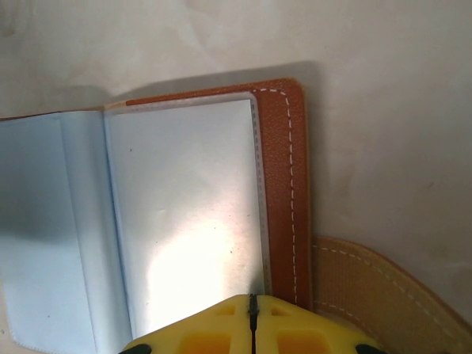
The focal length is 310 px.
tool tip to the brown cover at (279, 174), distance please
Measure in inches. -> 1.7 inches.
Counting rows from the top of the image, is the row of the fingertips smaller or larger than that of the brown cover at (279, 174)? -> Larger.
